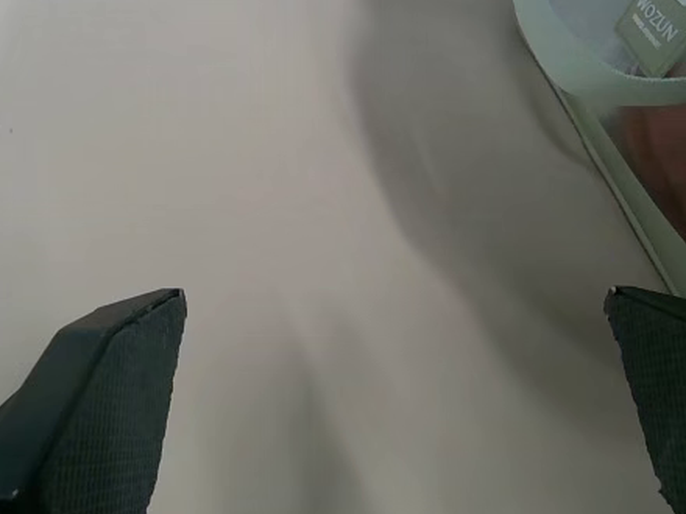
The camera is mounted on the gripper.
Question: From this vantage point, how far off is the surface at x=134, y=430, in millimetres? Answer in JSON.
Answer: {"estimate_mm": 77}

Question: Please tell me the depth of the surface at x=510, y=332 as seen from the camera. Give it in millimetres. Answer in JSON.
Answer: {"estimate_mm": 177}

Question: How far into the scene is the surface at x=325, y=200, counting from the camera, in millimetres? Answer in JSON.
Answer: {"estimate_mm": 212}

